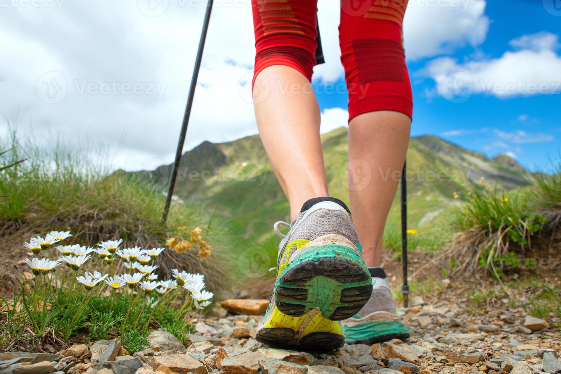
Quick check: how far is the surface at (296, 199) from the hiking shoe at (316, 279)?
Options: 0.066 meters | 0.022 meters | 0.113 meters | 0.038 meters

0.113 meters

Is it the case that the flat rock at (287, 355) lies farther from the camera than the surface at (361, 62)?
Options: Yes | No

No

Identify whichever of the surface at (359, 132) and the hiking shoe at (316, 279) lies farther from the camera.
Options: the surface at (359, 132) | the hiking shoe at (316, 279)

the surface at (359, 132)

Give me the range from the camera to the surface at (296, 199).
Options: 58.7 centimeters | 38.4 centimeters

58.7 centimeters

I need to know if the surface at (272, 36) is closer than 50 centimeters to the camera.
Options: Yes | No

No

